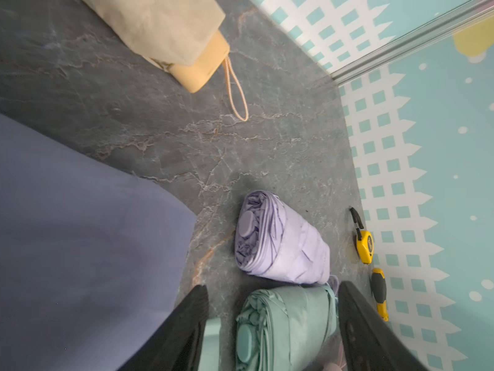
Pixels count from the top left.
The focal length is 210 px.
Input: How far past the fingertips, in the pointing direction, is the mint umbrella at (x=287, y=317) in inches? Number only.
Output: 1.8
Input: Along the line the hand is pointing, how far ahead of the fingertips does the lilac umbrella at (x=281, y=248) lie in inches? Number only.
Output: 3.1
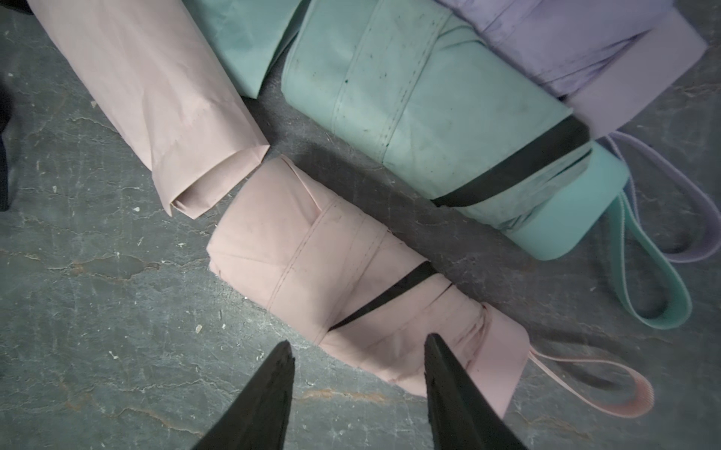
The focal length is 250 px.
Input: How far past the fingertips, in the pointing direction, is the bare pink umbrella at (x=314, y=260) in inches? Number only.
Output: 1.3
